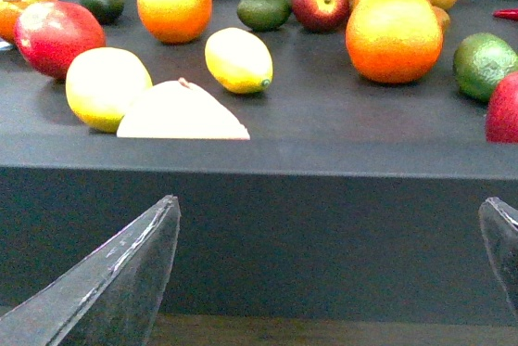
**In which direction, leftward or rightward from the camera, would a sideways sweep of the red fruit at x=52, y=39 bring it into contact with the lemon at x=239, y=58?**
rightward

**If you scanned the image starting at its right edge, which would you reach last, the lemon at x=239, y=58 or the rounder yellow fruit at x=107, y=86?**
the rounder yellow fruit

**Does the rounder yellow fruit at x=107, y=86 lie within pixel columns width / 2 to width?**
no

